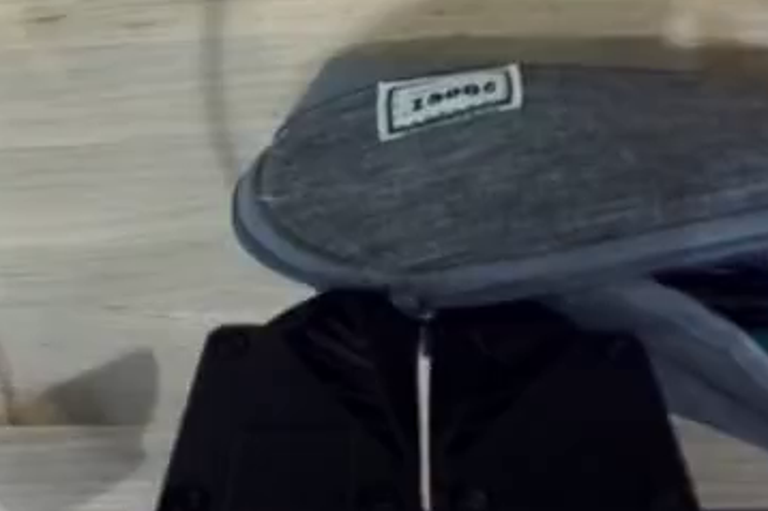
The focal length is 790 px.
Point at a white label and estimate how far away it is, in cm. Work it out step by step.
Pixel: (445, 104)
Endpoints: (379, 112), (521, 91)
Span in the image = √((521 - 379)² + (112 - 91)²) = 144 px
True span ≈ 3.9 cm
Depth = focal length × true span / span in the image = 790 × 3.9 / 144 = 21.4 cm
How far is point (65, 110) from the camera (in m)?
0.253
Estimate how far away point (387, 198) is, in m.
0.199
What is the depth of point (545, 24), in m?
0.231
